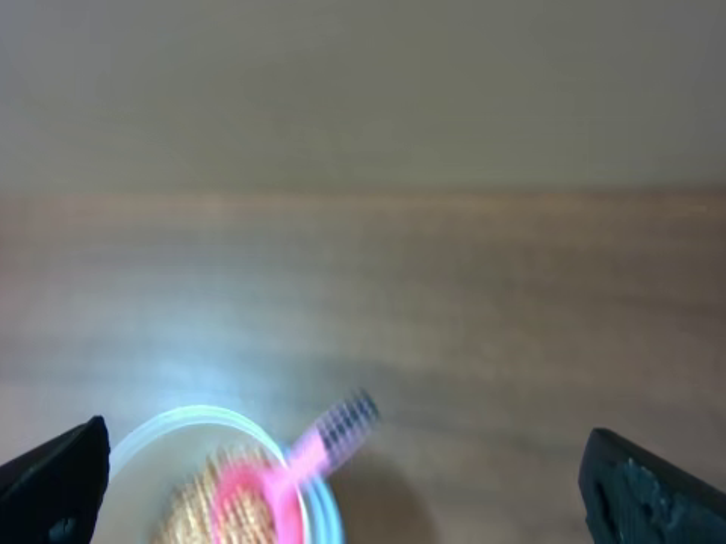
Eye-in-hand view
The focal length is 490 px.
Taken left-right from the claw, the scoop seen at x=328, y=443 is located 1.1 cm to the left.
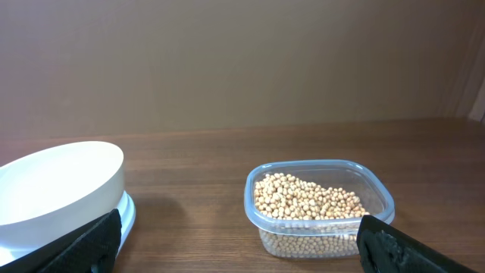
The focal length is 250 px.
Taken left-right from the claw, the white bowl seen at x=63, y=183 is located 26.6 cm to the left.
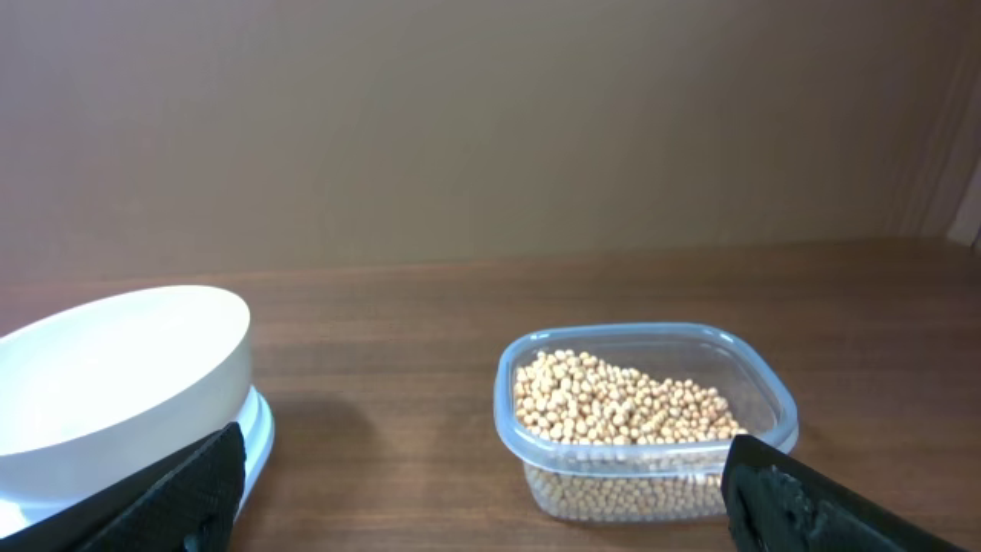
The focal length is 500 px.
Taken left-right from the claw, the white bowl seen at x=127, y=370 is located 26.5 cm to the left.
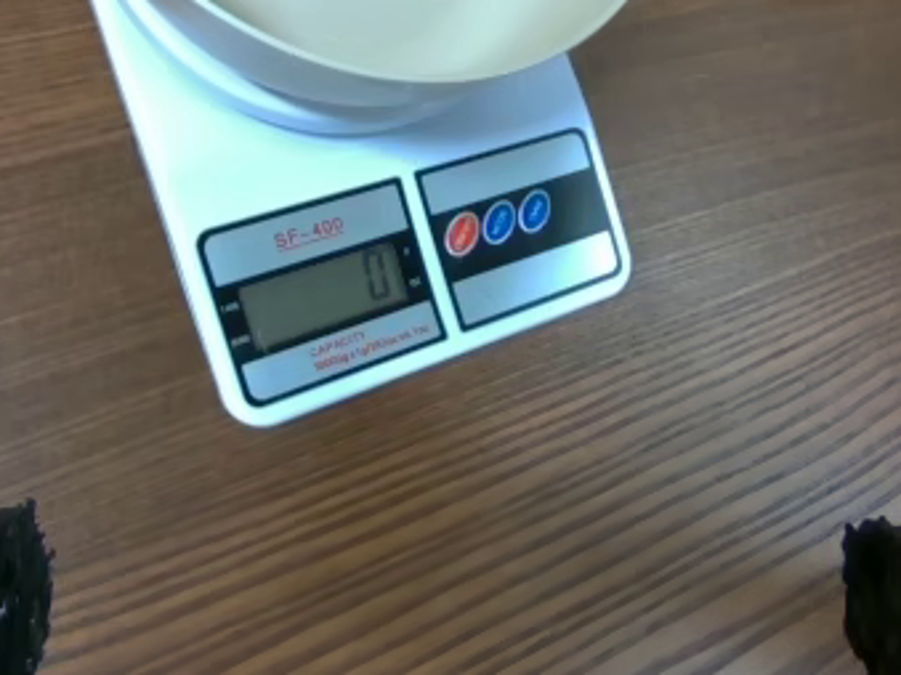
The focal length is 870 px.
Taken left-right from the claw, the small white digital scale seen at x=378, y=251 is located 2.8 cm to the left.
